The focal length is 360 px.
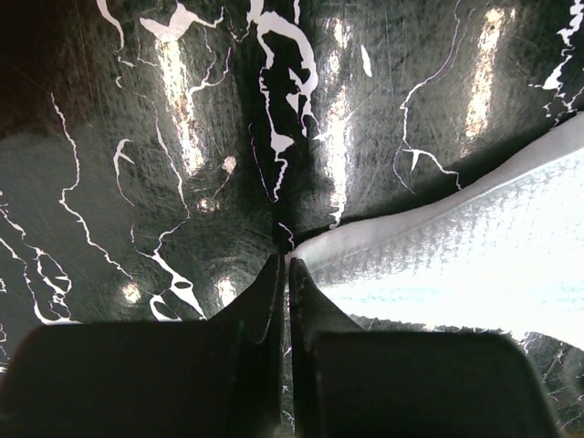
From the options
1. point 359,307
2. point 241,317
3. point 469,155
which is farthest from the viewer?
point 359,307

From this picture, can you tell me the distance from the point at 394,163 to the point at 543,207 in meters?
0.062

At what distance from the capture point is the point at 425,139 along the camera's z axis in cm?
13.2

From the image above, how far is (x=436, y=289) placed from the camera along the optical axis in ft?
0.515

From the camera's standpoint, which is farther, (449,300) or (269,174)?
(449,300)

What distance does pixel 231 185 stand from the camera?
13.8 centimetres

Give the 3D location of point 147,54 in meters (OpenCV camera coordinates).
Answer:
(-0.046, -0.053, 0.111)

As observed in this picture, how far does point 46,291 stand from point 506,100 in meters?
0.208

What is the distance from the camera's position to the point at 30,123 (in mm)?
120

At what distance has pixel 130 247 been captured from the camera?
15.1cm

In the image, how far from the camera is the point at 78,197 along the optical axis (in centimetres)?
13.7

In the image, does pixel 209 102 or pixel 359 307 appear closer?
pixel 209 102

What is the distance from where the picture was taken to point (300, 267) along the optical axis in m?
0.127

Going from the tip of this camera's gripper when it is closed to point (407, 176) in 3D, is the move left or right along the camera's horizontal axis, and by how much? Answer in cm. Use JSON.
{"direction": "right", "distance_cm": 4.7}

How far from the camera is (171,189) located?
13.7cm

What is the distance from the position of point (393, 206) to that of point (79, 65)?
123 millimetres

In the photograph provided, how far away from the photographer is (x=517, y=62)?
0.119 m

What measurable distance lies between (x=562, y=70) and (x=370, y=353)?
14.0cm

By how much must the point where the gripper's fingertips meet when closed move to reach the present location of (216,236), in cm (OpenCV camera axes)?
(-3.1, -1.3, 0.2)

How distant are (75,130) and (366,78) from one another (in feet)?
0.334

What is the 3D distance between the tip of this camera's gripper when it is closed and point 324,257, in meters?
0.016

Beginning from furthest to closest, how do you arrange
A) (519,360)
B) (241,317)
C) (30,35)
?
1. (30,35)
2. (241,317)
3. (519,360)

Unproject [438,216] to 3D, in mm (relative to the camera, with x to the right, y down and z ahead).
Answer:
(58, -2, 142)

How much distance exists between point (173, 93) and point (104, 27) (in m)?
0.026

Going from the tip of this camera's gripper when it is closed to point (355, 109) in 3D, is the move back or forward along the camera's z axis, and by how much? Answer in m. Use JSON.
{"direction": "back", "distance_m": 0.024}

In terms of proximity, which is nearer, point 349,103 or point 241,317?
point 241,317

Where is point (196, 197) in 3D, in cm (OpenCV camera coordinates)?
(-3.8, -1.0, 14.0)
